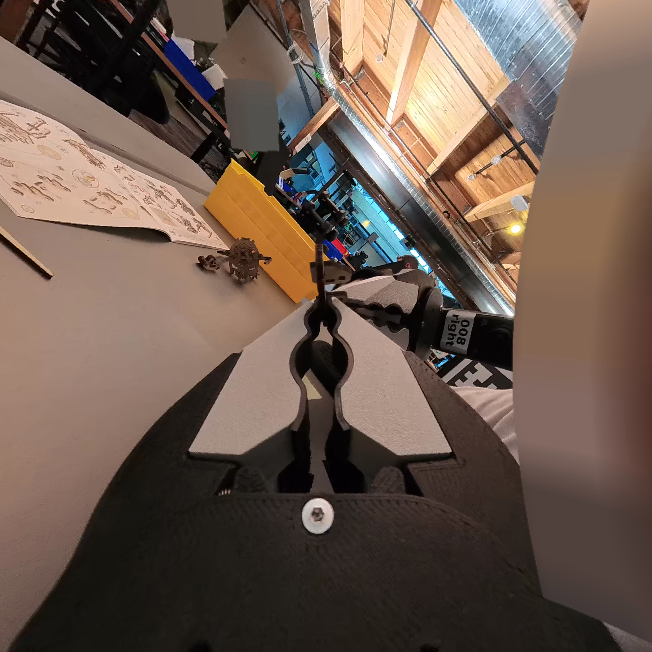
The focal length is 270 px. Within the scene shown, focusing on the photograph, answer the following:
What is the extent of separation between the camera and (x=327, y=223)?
3.954ft

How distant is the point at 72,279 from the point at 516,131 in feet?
15.04

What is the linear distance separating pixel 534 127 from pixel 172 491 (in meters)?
3.11

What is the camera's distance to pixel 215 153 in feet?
16.03

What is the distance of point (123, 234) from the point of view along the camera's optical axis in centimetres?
26.2

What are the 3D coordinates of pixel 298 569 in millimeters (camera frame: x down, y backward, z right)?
(39, -44, -4)

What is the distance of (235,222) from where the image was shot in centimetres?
53.7

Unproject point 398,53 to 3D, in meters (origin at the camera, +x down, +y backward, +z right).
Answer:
(-4.224, -4.234, 1.128)

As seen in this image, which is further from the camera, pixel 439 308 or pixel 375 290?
pixel 439 308

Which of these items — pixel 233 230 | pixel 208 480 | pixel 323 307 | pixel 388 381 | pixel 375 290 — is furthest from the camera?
pixel 233 230

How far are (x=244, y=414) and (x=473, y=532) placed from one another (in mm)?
56

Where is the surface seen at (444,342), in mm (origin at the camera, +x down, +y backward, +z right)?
(17, -271, 117)

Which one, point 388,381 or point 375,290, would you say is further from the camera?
point 375,290

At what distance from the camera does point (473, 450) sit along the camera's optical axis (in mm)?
65

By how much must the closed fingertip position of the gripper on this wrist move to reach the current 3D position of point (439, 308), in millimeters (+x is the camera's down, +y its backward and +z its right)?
(-3, -118, 113)

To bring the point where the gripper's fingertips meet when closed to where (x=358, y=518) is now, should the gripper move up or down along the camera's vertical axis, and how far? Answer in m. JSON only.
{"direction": "down", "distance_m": 0.049}

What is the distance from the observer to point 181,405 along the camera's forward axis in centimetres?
7.7

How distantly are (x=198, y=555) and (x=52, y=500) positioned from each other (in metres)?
0.11

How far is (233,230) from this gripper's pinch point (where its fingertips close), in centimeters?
46.5

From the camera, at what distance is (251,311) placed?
1.220 ft

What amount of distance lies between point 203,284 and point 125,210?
0.10m

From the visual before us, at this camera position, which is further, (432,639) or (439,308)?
(439,308)

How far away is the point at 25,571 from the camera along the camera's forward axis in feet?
0.30

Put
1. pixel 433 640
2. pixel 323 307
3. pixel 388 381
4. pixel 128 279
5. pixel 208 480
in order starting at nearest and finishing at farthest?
pixel 433 640 → pixel 208 480 → pixel 388 381 → pixel 323 307 → pixel 128 279

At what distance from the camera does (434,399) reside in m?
0.08

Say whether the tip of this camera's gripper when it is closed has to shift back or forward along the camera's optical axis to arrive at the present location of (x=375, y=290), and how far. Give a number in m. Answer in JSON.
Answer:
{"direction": "forward", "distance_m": 0.033}

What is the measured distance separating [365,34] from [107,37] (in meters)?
4.82
